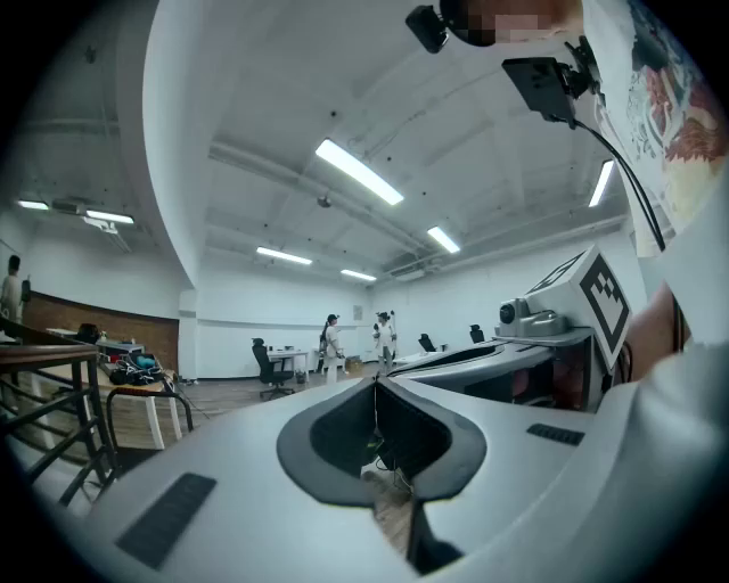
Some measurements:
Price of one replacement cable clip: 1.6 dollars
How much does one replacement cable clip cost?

1.6 dollars

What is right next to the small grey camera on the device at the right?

A white block with black-and-white square markers is next to it.

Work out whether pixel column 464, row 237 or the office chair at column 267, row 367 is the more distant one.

Pixel column 464, row 237.

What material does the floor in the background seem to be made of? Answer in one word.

Wood

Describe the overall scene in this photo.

A fisheye view from a gripper shows a large white-walled room with long ceiling lights, desks and black office chairs. A couple of people stand in the background, and a cluttered table sits on the left. On the right is a second grey device carrying a small camera and a block with black-and-white square markers, close to a person in a patterned top.

